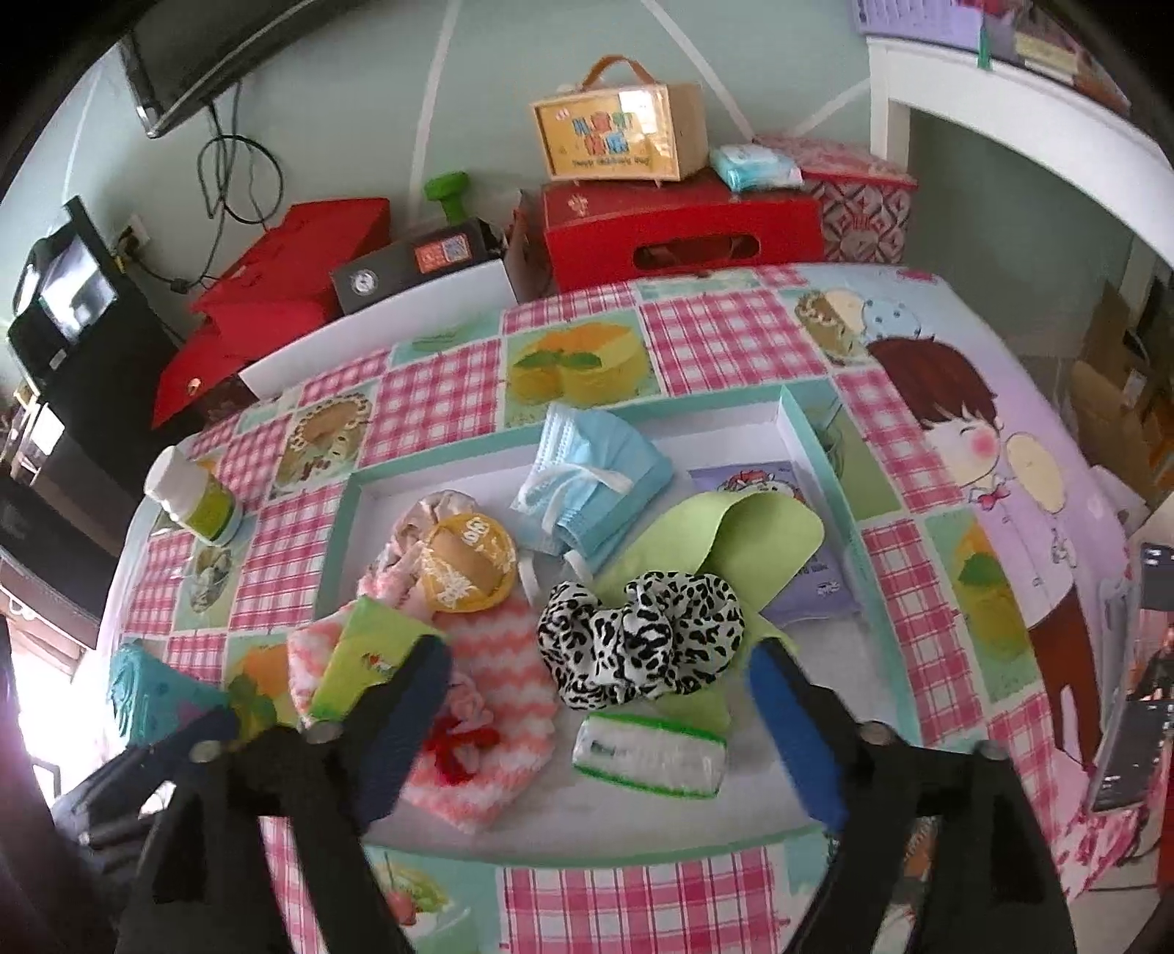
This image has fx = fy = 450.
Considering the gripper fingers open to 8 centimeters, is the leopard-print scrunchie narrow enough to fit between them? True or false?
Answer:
True.
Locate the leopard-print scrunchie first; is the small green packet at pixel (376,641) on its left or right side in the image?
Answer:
Left.
